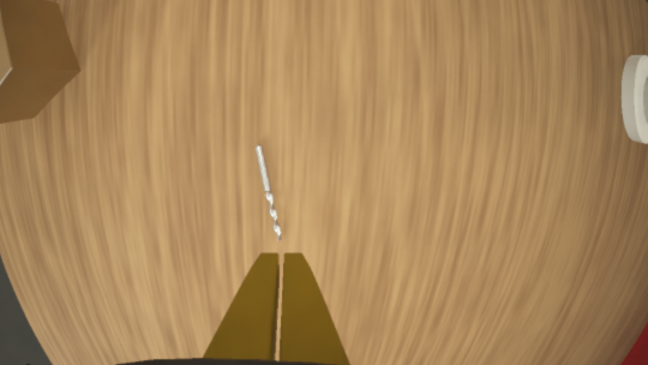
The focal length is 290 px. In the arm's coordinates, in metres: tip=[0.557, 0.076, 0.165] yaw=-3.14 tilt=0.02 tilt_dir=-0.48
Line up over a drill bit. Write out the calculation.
Drill bit: pixel (268, 189)
Spot straight below the gripper: (287, 200)
Offset right in the image ≈ -0.011 m
Offset up in the image ≈ 0.008 m
Image right, in the arm's axes = (cos(yaw), sin(yaw)) = (cos(-3.14), sin(-3.14)) = (-1.000, -0.002)
Image up, in the arm's axes = (-sin(yaw), cos(yaw)) = (0.002, -1.000)
Move = offset right × image right + offset up × image up = -0.011 × (-1.000, -0.002) + 0.008 × (0.002, -1.000) = (0.011, -0.008) m
New position = tip + move = (0.557, 0.076) + (0.011, -0.008) = (0.568, 0.068) m
Distance to move = √(0.011² + (-0.008)²) = 0.014 m
Lined up to begin with (within 0.02 m)? 0.014 < 0.02, so yes
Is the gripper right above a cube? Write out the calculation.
Cube: pixel (13, 58)
Spot straight below the gripper: (287, 200)
Offset right in the image ≈ -0.139 m
Offset up in the image ≈ 0.094 m
Image right, in the arm's axes = (cos(yaw), sin(yaw)) = (cos(-3.14), sin(-3.14)) = (-1.000, -0.002)
Image up, in the arm's axes = (-sin(yaw), cos(yaw)) = (0.002, -1.000)
Move = offset right × image right + offset up × image up = -0.139 × (-1.000, -0.002) + 0.094 × (0.002, -1.000) = (0.139, -0.094) m
New position = tip + move = (0.557, 0.076) + (0.139, -0.094) = (0.696, -0.018) m
Distance to move = √(0.139² + (-0.094)²) = 0.168 m
Lined up (within 0.02 m)? 0.168 ≥ 0.02, so no
